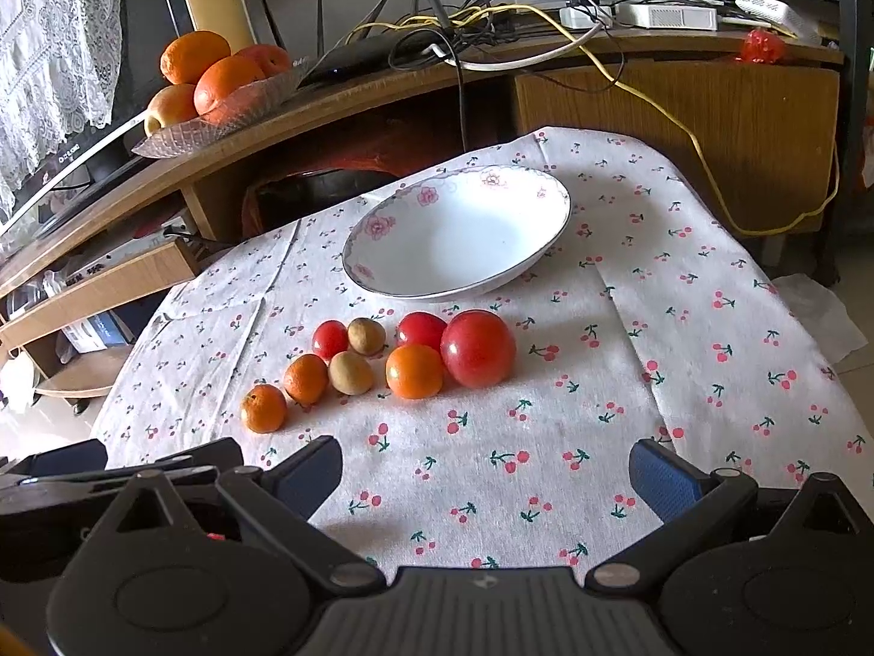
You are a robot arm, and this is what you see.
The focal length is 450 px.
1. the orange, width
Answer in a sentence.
That'd be about 3.4 cm.
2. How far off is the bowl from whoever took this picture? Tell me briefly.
Estimated at 36.6 cm.
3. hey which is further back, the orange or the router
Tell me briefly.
Farther: the router
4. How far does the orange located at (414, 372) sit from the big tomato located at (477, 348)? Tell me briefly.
Around 3.8 cm, point to point.
